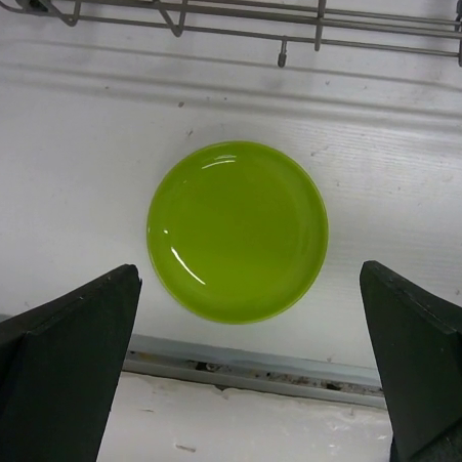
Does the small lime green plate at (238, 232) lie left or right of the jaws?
Left
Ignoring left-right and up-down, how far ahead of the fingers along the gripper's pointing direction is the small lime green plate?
131 millimeters
